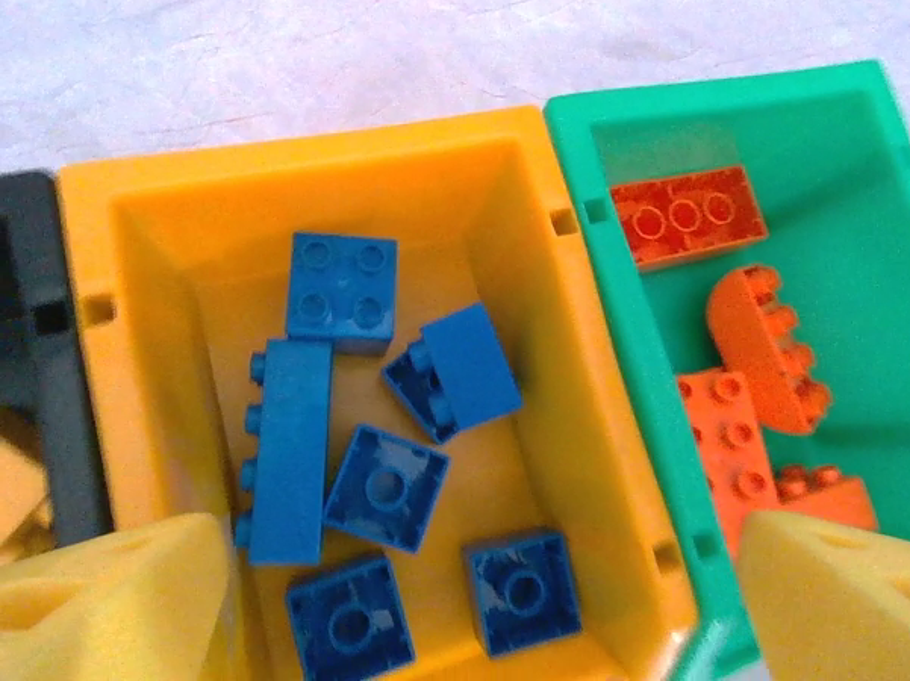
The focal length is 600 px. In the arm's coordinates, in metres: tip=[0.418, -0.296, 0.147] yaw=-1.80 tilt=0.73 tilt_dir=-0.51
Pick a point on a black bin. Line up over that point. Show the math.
Black bin: pixel (31, 348)
Spot straight below the gripper: (404, 506)
Error right in the picture ≈ -0.087 m
Error up in the picture ≈ 0.037 m
Picture right, in the arm's axes = (cos(yaw), sin(yaw)) = (cos(-1.80), sin(-1.80)) = (-0.227, -0.974)
Picture up, in the arm's axes = (-sin(yaw), cos(yaw)) = (0.974, -0.227)
Move = error right × picture right + error up × picture up = -0.087 × (-0.227, -0.974) + 0.037 × (0.974, -0.227) = (0.056, 0.076) m
New position = tip + move = (0.418, -0.296) + (0.056, 0.076) = (0.474, -0.220) m
Length of the move = √(0.056² + 0.076²) = 0.094 m
Lined up before the move (within 0.02 m)? 0.094 ≥ 0.02, so no
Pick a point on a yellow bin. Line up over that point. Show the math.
Yellow bin: pixel (305, 159)
Spot straight below the gripper: (404, 506)
Error right in the picture ≈ -0.033 m
Error up in the picture ≈ 0.085 m
Picture right, in the arm's axes = (cos(yaw), sin(yaw)) = (cos(-1.80), sin(-1.80)) = (-0.227, -0.974)
Picture up, in the arm's axes = (-sin(yaw), cos(yaw)) = (0.974, -0.227)
Move = error right × picture right + error up × picture up = -0.033 × (-0.227, -0.974) + 0.085 × (0.974, -0.227) = (0.090, 0.013) m
New position = tip + move = (0.418, -0.296) + (0.090, 0.013) = (0.508, -0.283) m
Length of the move = √(0.090² + 0.013²) = 0.091 m
Lined up before the move (within 0.02 m)? 0.091 ≥ 0.02, so no
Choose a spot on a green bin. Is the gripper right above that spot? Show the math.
Green bin: pixel (878, 227)
Spot straight below the gripper: (404, 506)
Error right in the picture ≈ 0.150 m
Error up in the picture ≈ 0.087 m
Picture right, in the arm's axes = (cos(yaw), sin(yaw)) = (cos(-1.80), sin(-1.80)) = (-0.227, -0.974)
Picture up, in the arm's axes = (-sin(yaw), cos(yaw)) = (0.974, -0.227)
Move = error right × picture right + error up × picture up = 0.150 × (-0.227, -0.974) + 0.087 × (0.974, -0.227) = (0.051, -0.166) m
New position = tip + move = (0.418, -0.296) + (0.051, -0.166) = (0.469, -0.462) m
Length of the move = √(0.051² + (-0.166)²) = 0.174 m
Lined up (within 0.02 m)? 0.174 ≥ 0.02, so no
